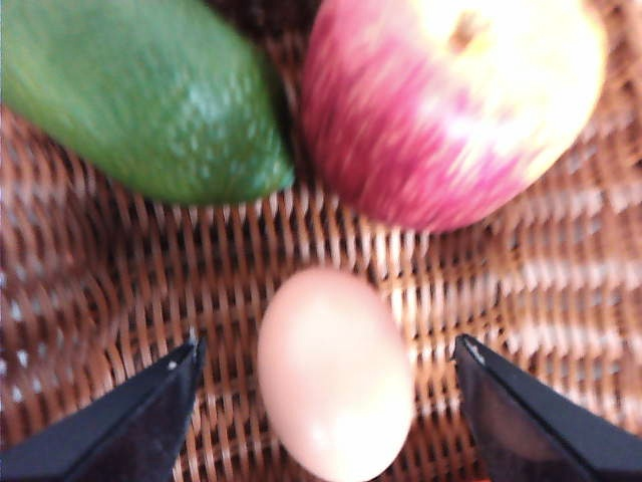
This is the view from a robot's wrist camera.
the red-and-yellow streaked apple located at (451, 111) vs the point at (258, 160) nearer ... The red-and-yellow streaked apple located at (451, 111).
Distance (the red-and-yellow streaked apple located at (451, 111), the green avocado-like fruit located at (151, 100)) ... 6.4 cm.
viewer distance to the green avocado-like fruit located at (151, 100) ... 10.0 cm.
